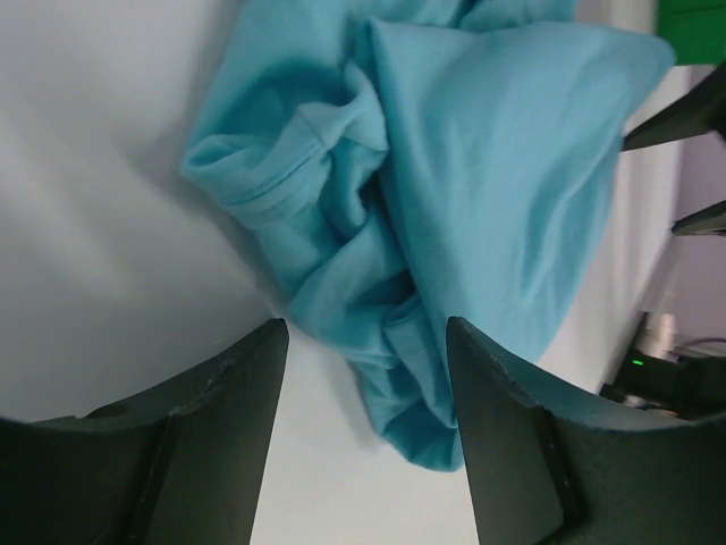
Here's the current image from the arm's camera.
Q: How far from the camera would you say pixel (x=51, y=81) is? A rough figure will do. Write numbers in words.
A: Four inches
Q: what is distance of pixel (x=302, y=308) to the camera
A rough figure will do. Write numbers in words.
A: Five inches
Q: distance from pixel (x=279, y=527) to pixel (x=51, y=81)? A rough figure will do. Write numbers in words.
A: Seven inches
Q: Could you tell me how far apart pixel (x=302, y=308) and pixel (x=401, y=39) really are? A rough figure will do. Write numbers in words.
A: Three inches
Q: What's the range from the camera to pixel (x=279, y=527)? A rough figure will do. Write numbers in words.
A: Seven inches
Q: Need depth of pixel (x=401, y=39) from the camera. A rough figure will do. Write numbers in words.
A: Five inches
